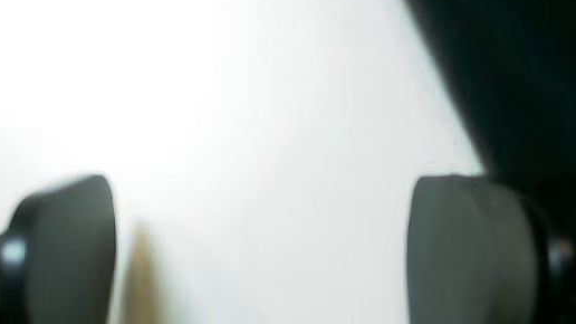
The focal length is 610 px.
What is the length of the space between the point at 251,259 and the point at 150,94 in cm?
4.4

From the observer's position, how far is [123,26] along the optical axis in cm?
14.2

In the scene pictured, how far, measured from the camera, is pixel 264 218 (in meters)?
0.133

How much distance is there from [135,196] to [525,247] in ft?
0.283

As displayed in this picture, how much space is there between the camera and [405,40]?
142mm

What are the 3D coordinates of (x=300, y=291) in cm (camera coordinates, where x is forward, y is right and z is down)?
(13.0, 0.3, 2.8)

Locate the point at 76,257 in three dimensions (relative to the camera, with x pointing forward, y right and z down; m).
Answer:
(0.092, -0.033, 0.015)

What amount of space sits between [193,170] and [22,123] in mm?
40

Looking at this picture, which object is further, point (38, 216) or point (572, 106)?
point (572, 106)

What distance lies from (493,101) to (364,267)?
47 millimetres

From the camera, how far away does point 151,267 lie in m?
0.131

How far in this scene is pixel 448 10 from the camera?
5.67 inches

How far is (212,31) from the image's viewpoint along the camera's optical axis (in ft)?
0.465

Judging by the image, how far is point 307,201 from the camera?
13.4 centimetres

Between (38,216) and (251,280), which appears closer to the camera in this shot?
(38,216)

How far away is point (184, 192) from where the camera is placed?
134mm

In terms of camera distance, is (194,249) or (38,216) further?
(194,249)

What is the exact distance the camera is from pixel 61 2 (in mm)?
143

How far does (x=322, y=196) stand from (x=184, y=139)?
0.108 feet

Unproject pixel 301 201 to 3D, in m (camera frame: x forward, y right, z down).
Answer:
(0.134, 0.003, 0.009)

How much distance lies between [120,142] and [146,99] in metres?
0.011
